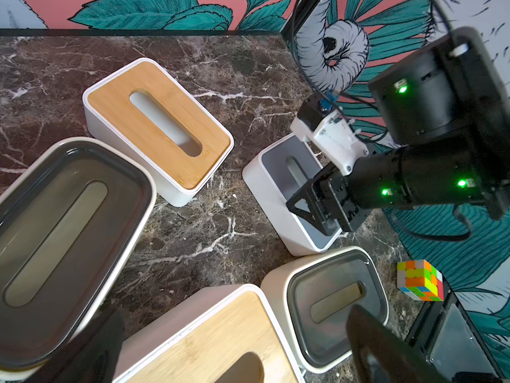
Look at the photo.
Question: Up or down in the image to point at the bamboo-lidded tissue box at (143, 114)?
Answer: Up

Question: How much lateral travel brings the tool tip in line with the bamboo-lidded tissue box at (143, 114) in centimetres?
Answer: Left by 11.8 cm

Question: What is the remaining forward travel for the fingers to reach the bamboo-lidded tissue box at (143, 114) in centimetres?
Answer: Around 25.2 cm

